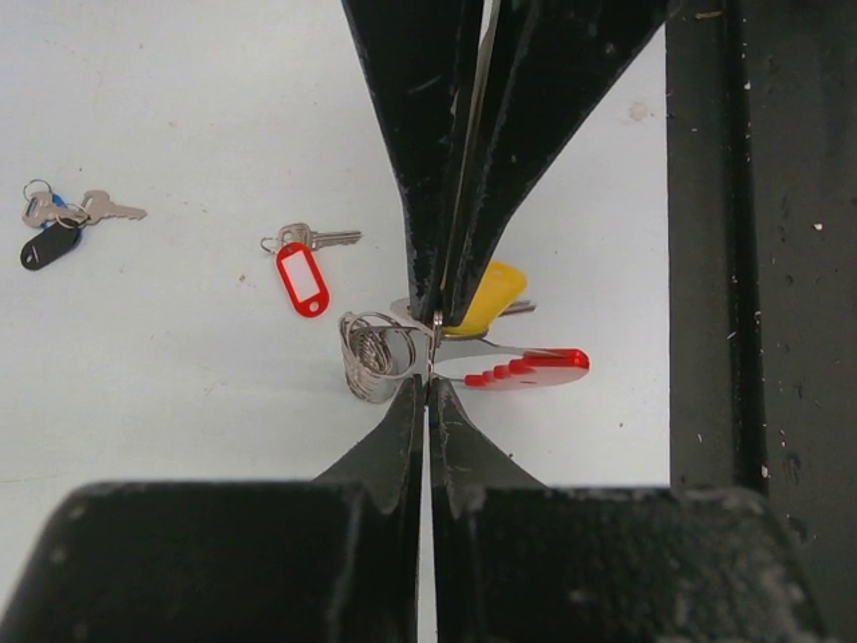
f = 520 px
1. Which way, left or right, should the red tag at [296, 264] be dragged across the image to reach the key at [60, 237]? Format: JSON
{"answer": "left"}
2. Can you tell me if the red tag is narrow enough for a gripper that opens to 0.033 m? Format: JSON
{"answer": true}
